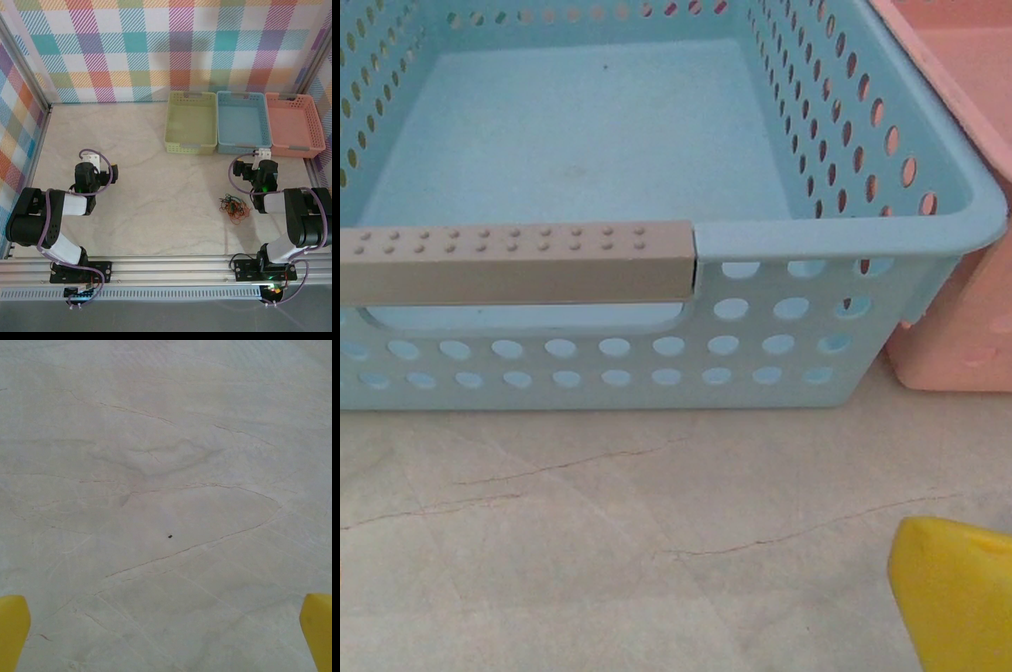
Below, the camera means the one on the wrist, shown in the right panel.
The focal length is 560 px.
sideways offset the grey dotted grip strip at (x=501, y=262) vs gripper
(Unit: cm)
left: 2.2 cm
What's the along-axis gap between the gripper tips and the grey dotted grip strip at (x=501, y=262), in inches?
about 1.5 in
